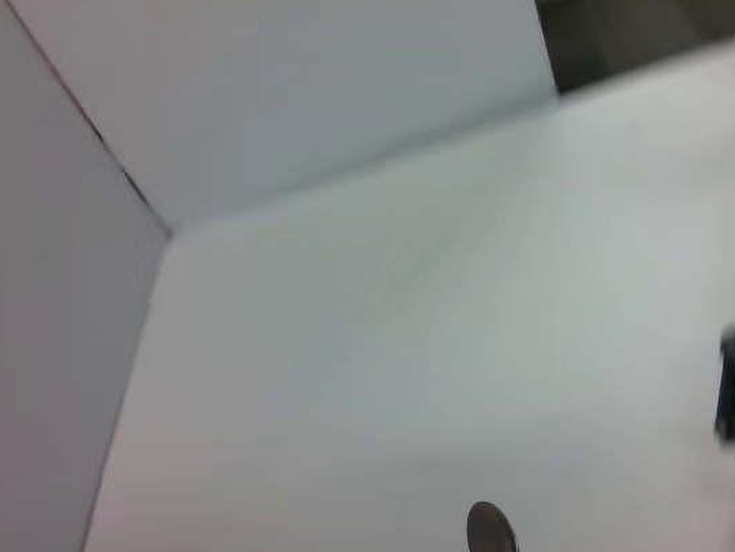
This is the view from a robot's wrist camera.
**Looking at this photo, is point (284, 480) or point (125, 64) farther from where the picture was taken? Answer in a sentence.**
That's point (125, 64).

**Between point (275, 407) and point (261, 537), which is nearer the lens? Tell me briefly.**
Point (261, 537).

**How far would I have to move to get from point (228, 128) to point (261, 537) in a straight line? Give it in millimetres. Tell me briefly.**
Estimated: 377 mm.

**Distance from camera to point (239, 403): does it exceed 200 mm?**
Yes

